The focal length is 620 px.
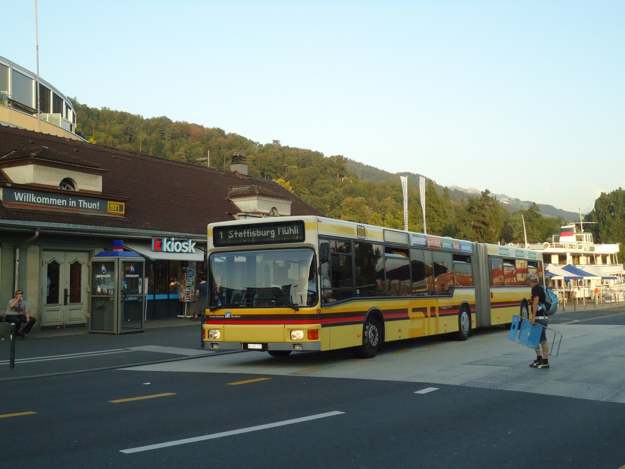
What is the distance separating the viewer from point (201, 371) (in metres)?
12.5

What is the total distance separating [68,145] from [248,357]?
629 inches

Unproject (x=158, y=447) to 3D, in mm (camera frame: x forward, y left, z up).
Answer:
(6414, 1586, -2197)

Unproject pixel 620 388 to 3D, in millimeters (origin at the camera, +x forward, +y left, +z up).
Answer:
(9750, -4817, -2410)

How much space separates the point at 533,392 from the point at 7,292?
16764 mm

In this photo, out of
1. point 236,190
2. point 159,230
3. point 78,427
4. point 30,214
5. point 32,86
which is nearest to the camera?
point 78,427

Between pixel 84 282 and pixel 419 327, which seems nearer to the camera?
pixel 419 327

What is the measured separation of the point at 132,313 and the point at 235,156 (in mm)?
19605

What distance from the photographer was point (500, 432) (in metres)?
6.96

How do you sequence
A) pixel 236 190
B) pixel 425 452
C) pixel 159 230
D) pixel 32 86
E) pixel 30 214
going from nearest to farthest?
1. pixel 425 452
2. pixel 30 214
3. pixel 159 230
4. pixel 236 190
5. pixel 32 86

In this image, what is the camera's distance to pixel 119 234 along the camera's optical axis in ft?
74.3

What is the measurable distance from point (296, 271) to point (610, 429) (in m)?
6.48

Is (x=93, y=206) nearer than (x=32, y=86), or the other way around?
(x=93, y=206)

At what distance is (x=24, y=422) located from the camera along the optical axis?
26.0 ft

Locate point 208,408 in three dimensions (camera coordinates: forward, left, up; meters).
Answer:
(8.52, 1.42, -2.38)

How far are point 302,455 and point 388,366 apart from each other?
22.6 feet

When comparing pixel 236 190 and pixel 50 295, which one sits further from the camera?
pixel 236 190

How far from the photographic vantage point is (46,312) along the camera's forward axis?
21047 millimetres

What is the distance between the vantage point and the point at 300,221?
12.3 metres

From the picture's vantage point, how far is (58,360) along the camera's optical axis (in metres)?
14.5

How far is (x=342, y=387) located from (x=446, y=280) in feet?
28.7

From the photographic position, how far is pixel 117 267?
19.8m

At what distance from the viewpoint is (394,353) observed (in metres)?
15.3
